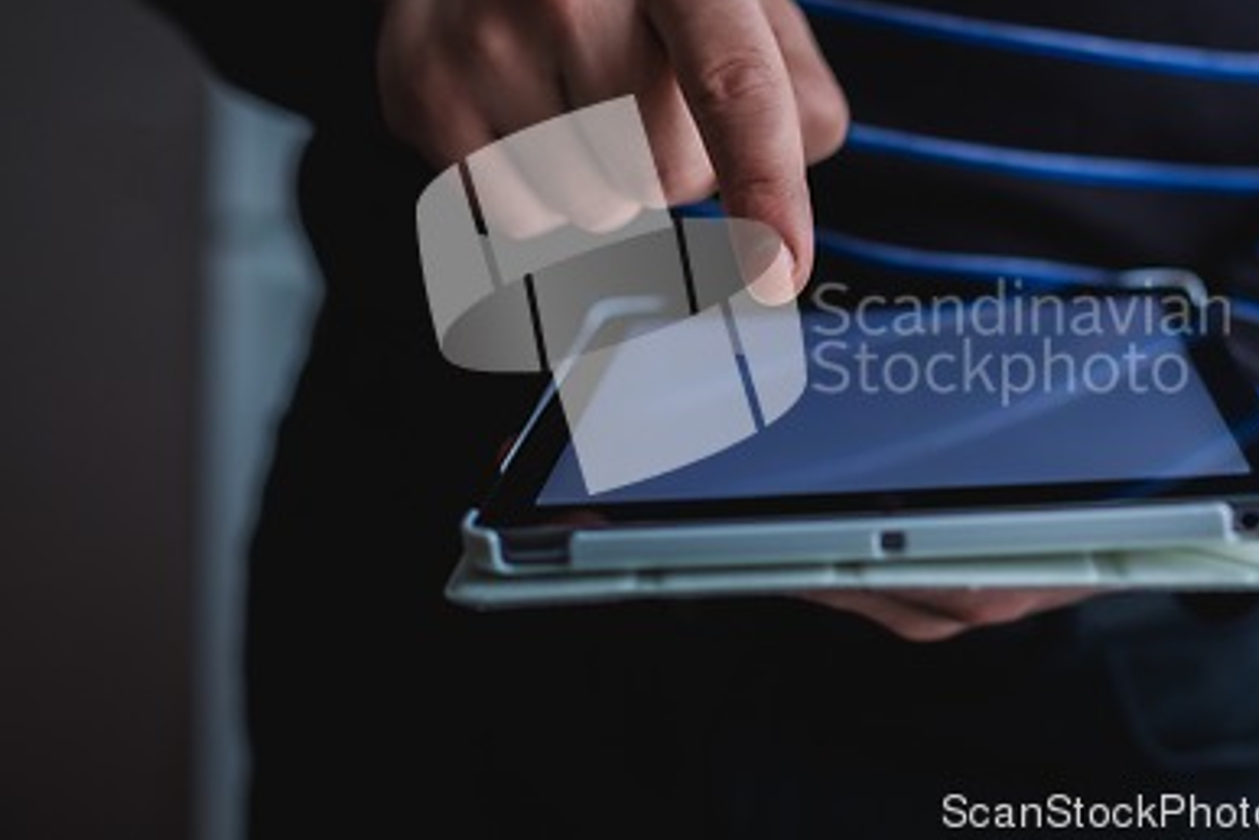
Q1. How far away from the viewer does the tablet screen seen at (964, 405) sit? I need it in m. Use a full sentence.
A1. The distance from the camera to the tablet screen seen at (964, 405) is 0.392 m.

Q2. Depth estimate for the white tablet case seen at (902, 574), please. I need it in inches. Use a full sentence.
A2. Along the camera's viewing axis, the white tablet case seen at (902, 574) is 13.1 in out.

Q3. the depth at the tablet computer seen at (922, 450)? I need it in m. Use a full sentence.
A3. The tablet computer seen at (922, 450) appears at a camera distance of 0.365 m.

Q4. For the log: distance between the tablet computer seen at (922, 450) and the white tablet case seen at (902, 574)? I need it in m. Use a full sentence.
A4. The 3D distance between the tablet computer seen at (922, 450) and the white tablet case seen at (902, 574) comes to 0.038 m.

